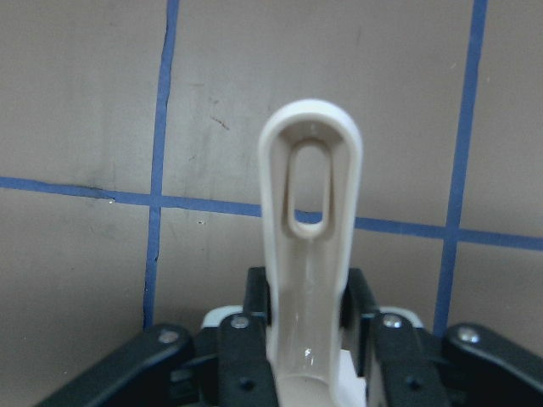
> In this picture, how far from the camera is the spot at pixel [180, 38]?
(A) 17.0 centimeters
(B) 33.0 centimeters
(C) 4.5 centimeters
(D) 8.8 centimeters
B
> How far is it from the spot at pixel [337, 186] over to the spot at pixel [128, 384]?
(A) 13.3 centimeters
(B) 8.0 centimeters
B
> depth of the spot at pixel [444, 23]
(A) 7.6 centimeters
(B) 29.5 centimeters
(C) 15.0 centimeters
(D) 3.9 centimeters
B
> Report the depth value at the spot at pixel [116, 58].
(A) 64.9 centimeters
(B) 34.0 centimeters
(C) 124.0 centimeters
B
> Depth of the spot at pixel [128, 384] from the viewer?
(A) 15.9 centimeters
(B) 8.5 centimeters
B
